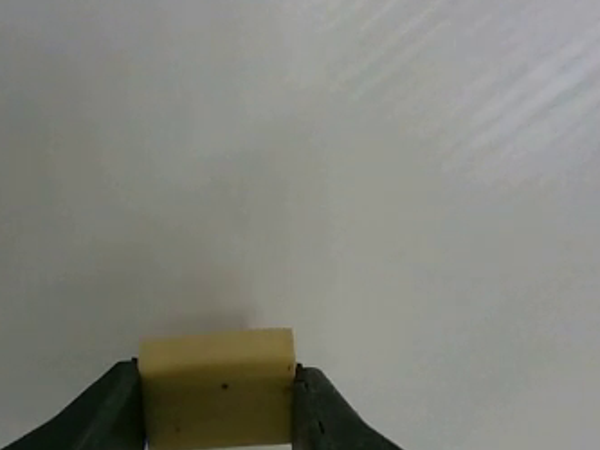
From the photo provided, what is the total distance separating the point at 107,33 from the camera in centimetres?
14.0

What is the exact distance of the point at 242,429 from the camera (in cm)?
14.0

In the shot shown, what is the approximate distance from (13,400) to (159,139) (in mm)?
78

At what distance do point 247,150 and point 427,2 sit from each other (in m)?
0.05

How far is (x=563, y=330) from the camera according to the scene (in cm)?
18.2

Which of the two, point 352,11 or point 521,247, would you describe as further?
point 521,247

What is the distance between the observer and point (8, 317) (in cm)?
16.1

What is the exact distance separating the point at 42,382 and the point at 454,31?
125 millimetres

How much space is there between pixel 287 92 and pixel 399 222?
40mm

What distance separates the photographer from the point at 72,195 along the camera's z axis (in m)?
0.15

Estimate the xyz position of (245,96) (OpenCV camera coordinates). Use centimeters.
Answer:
(-1.1, -2.6, 14.8)

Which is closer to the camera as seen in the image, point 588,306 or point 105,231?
point 105,231

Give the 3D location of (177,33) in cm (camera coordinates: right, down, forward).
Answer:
(-2.4, -3.8, 14.2)

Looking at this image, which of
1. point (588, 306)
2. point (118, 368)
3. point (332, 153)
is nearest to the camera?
point (118, 368)

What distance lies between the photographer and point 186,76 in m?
0.14

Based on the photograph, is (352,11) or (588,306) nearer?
(352,11)

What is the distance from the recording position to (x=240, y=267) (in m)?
0.16

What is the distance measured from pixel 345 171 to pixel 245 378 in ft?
0.17

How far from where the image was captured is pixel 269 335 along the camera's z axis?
142mm

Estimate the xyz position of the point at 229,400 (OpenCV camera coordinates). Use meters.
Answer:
(-0.014, 0.035, 0.137)

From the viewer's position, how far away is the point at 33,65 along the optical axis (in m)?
0.14

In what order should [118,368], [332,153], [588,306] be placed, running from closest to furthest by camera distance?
[118,368] < [332,153] < [588,306]

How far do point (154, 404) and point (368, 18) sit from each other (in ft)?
0.29
